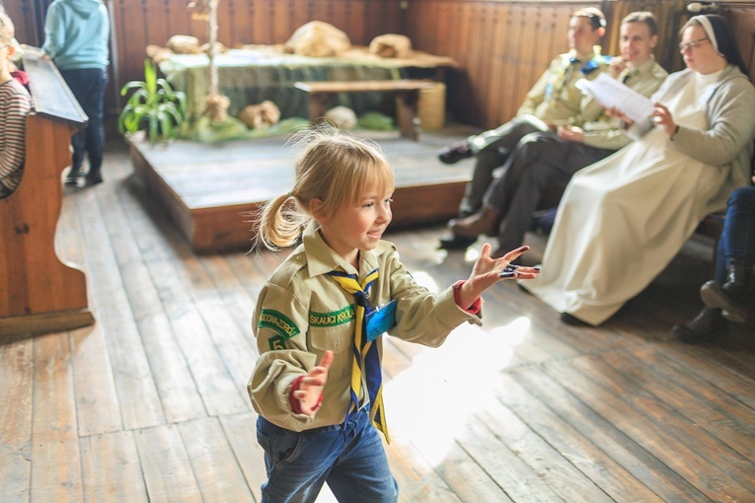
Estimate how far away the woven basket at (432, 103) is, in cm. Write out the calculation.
Endpoints: (435, 83), (434, 130)
Real size: about 37.6 cm
Size in the image = sqrt((435 - 434)^2 + (130 - 83)^2) = 47 px
Focal length: about 750 px
Depth = focal length * real size / size in the image = 750 * 37.6 / 47 = 600.0 cm
